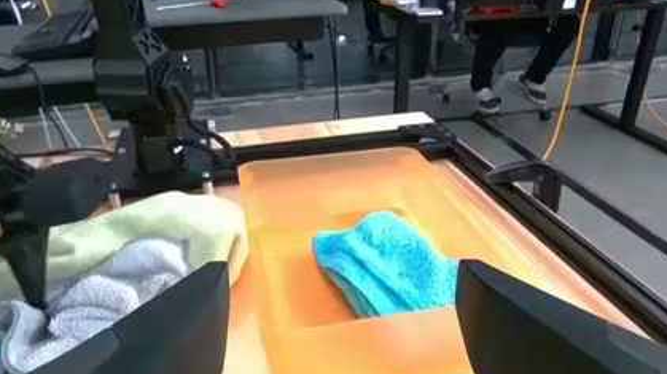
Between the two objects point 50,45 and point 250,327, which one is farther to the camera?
point 50,45

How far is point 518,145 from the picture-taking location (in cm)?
271.7

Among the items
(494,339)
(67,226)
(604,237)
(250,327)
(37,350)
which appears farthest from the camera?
(604,237)

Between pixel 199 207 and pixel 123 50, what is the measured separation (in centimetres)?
18.6

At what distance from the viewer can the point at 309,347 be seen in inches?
12.36

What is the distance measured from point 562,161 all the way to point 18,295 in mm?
2622

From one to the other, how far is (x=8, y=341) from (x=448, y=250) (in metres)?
0.353

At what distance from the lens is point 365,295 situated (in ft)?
1.281

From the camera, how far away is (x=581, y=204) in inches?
87.58

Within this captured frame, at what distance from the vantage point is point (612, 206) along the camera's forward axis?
2.210 meters

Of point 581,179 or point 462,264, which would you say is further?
point 581,179

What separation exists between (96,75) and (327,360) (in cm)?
38.0

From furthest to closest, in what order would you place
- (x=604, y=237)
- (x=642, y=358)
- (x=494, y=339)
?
(x=604, y=237)
(x=494, y=339)
(x=642, y=358)

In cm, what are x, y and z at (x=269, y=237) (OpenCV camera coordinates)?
(-6.4, 5.1, 51.3)

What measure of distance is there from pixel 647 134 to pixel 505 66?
103.1 centimetres

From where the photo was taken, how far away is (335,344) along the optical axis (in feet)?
1.040

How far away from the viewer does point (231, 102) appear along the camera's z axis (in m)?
3.406

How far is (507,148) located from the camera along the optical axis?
8.934ft

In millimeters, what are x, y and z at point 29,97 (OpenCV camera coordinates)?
(-511, -150, 835)

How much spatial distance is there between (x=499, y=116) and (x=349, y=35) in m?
1.187

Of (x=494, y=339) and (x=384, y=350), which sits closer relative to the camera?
(x=494, y=339)

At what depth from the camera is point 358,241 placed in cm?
43.8

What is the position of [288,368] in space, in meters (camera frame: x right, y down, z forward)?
(-0.028, 0.114, 0.323)
